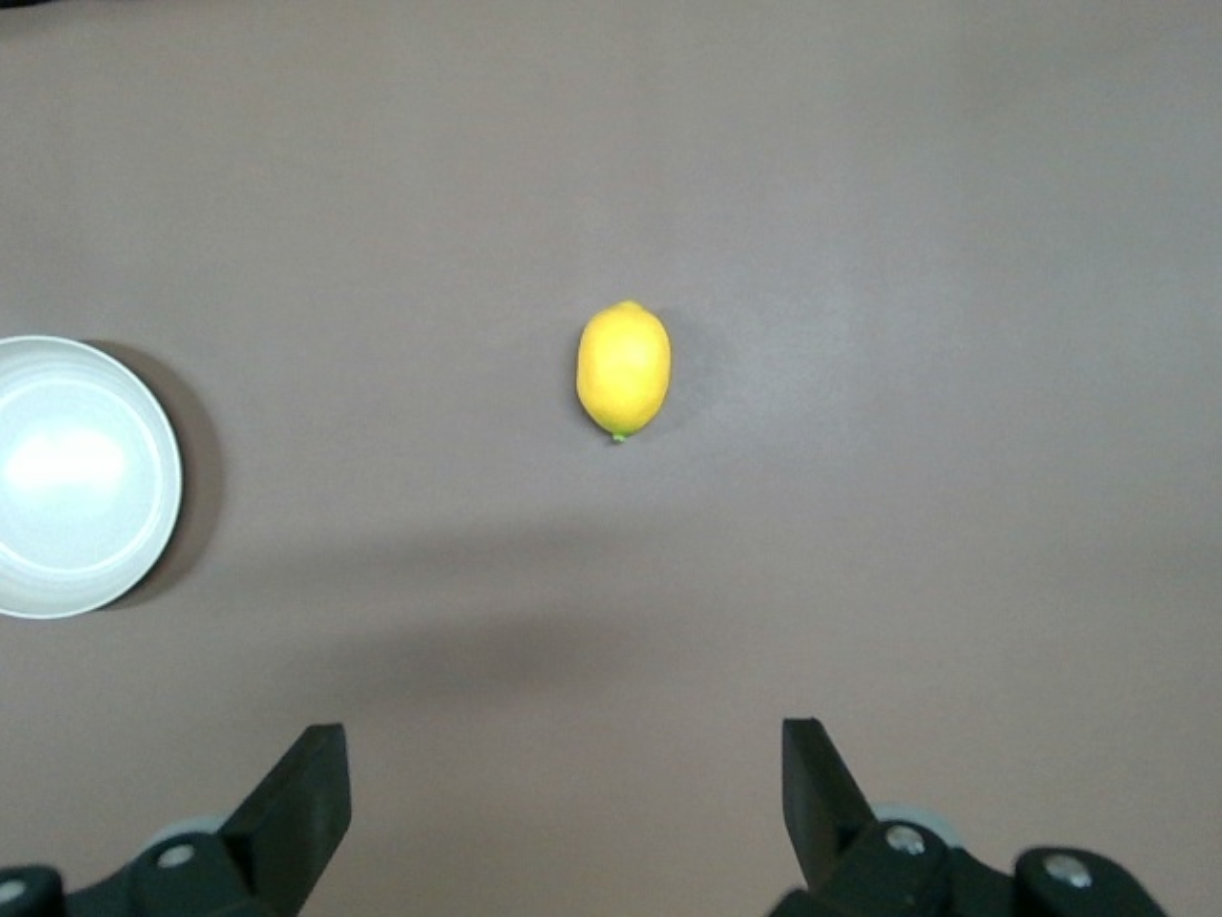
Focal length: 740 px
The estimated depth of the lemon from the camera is 0.469 metres.
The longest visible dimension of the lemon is 0.091 metres.
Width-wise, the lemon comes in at 0.060 metres.
